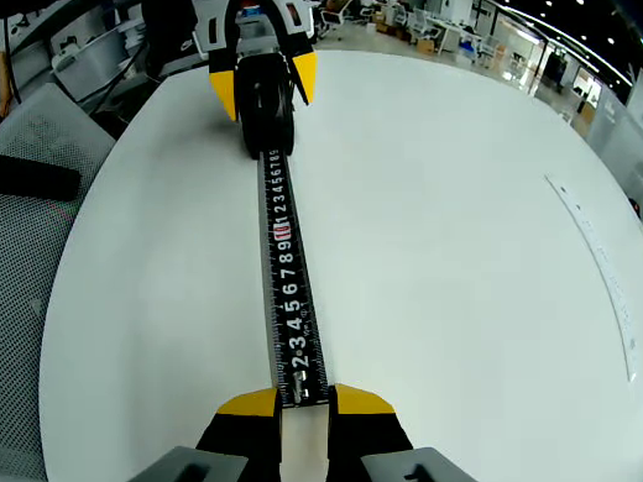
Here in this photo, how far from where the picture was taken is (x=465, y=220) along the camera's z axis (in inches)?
7.33

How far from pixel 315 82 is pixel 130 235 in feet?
0.99

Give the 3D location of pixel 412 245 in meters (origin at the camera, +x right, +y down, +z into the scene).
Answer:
(0.062, 0.002, 0.171)

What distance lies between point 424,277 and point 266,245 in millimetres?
103

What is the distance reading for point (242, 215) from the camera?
0.18 m

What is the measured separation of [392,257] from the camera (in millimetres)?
165

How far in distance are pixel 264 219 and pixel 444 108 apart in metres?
0.30

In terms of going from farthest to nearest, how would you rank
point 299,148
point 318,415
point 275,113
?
point 299,148 → point 275,113 → point 318,415

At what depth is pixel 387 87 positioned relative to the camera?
0.32 m

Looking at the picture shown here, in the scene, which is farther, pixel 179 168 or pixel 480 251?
pixel 179 168

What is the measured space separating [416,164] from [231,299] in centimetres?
18.8

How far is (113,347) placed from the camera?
12.1 centimetres

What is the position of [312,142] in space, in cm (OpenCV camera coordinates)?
(-0.8, -9.1, 23.1)

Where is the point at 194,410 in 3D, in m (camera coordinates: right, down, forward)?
(-0.068, 0.091, 0.107)

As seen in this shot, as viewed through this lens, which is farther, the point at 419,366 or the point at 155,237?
the point at 155,237

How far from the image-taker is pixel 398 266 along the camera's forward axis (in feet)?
0.53

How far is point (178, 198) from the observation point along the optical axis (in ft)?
0.63

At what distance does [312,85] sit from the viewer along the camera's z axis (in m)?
0.21

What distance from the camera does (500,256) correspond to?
16.9 cm

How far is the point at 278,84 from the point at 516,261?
244 mm

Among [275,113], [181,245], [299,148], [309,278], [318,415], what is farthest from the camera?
[299,148]

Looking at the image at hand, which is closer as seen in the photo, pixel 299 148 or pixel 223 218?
pixel 223 218

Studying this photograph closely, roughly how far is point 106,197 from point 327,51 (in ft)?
1.71
